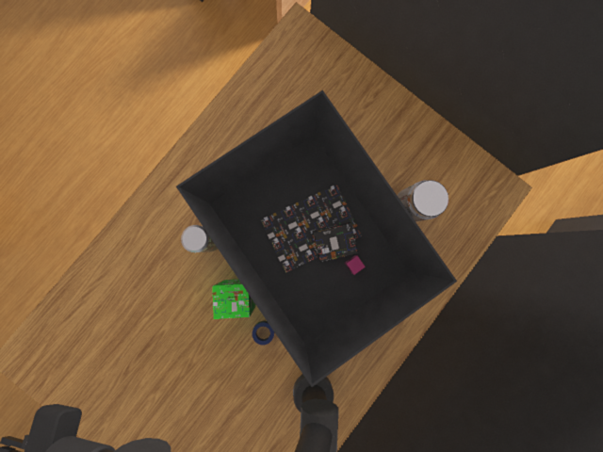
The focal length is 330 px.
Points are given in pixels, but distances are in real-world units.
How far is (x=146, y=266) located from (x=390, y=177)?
603mm

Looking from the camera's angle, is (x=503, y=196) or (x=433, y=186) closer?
(x=433, y=186)

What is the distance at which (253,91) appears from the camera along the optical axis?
0.799 meters

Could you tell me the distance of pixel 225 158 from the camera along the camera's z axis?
575 millimetres

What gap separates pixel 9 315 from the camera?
5.388ft

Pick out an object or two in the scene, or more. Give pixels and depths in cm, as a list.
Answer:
- cube (354, 265): 74.8 cm
- book (301, 223): 77.1 cm
- can (197, 240): 63.9 cm

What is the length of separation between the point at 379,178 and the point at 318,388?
459mm

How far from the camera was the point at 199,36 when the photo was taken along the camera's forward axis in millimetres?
1769

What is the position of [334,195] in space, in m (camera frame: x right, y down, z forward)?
(0.078, -0.071, 0.778)

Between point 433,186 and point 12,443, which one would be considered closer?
point 12,443

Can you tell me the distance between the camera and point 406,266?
77.3cm

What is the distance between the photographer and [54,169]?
66.77 inches

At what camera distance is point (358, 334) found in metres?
0.616

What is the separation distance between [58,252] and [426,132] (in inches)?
69.99

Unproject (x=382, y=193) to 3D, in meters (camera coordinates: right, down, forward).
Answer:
(0.149, -0.060, 0.619)

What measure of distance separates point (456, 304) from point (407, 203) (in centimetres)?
58.4

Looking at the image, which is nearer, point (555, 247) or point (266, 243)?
point (266, 243)

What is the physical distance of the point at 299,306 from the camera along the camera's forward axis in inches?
30.21
